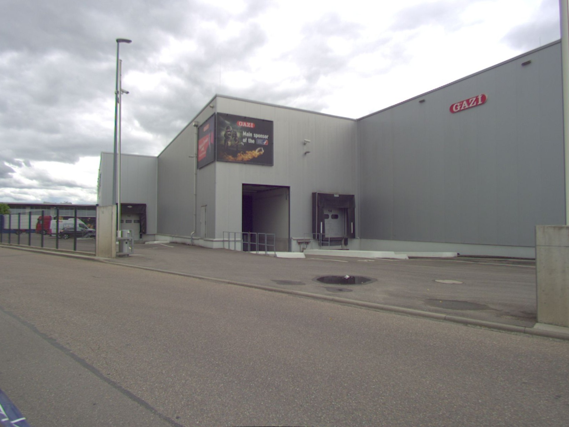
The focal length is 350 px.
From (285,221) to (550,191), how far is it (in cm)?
1491

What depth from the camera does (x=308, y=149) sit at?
83.5ft

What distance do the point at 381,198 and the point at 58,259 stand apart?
19.9m

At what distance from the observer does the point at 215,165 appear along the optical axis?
22.0 metres

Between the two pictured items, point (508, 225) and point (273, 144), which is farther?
point (273, 144)

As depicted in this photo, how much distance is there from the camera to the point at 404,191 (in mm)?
23596

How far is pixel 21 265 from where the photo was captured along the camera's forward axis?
12.4m

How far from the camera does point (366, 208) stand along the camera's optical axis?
26.8 m

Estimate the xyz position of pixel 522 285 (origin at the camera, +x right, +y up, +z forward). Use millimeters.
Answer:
(5666, -1659, 8713)

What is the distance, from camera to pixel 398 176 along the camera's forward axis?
79.2 ft

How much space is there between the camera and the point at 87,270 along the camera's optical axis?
11052 mm

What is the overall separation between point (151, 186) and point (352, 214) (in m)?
25.7

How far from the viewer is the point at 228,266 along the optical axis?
39.2 feet

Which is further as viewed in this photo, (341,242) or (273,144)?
(341,242)

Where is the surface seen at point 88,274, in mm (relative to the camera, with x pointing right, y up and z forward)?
(-5870, -1753, 10369)

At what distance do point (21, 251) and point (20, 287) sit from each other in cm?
1544

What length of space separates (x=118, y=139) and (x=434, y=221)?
58.2 feet

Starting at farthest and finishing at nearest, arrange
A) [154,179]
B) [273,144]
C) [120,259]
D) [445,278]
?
[154,179] > [273,144] > [120,259] > [445,278]

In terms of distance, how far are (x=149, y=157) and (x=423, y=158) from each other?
3110 centimetres

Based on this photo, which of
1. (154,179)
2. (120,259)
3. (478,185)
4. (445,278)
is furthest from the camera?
(154,179)

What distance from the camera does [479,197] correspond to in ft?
63.0

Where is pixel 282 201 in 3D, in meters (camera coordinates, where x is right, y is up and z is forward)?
(-0.20, 0.86, 25.90)

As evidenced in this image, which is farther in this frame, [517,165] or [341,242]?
[341,242]
